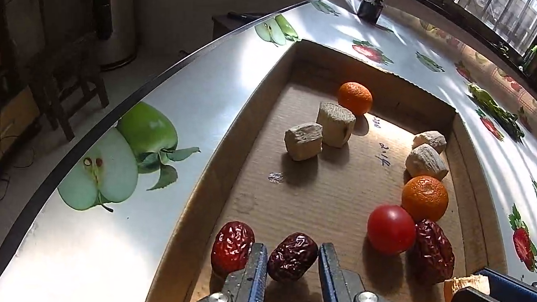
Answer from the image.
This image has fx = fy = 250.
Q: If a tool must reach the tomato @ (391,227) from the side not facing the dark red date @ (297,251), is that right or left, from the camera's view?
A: right
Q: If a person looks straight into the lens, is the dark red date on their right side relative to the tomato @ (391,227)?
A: yes
